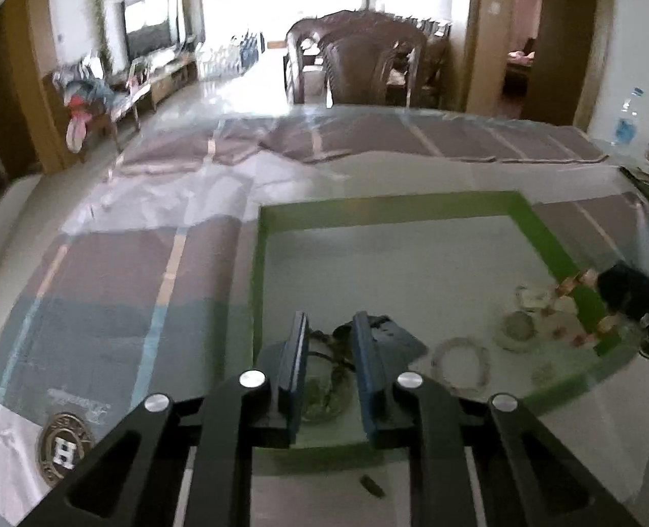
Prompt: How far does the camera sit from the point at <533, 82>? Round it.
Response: about 229 cm

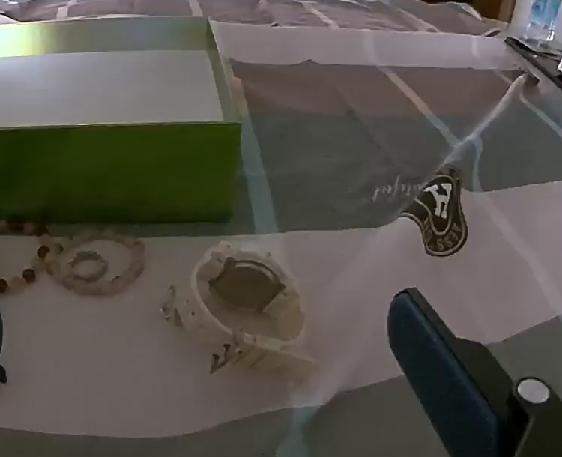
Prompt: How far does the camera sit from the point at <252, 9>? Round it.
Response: about 66 cm

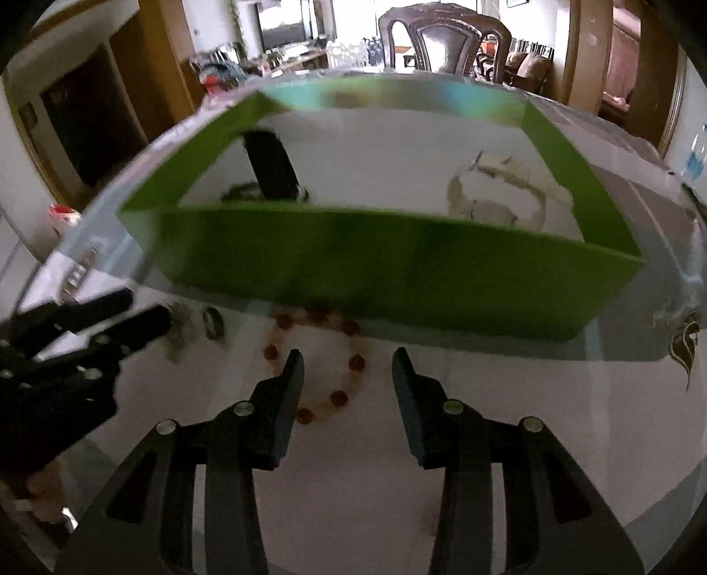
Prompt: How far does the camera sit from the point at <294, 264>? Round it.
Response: about 12 cm

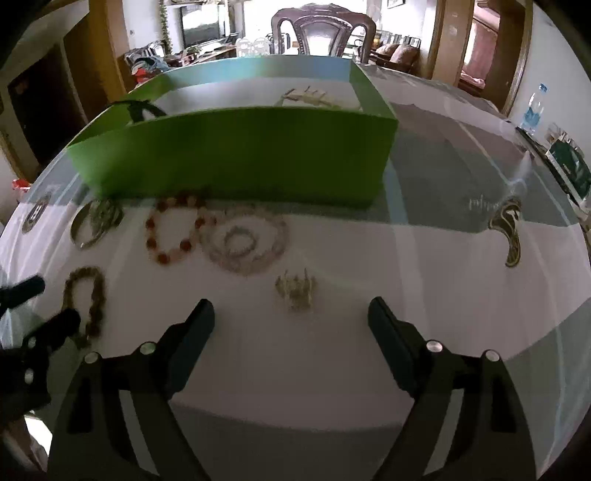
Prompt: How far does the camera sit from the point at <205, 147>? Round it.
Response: about 13 cm

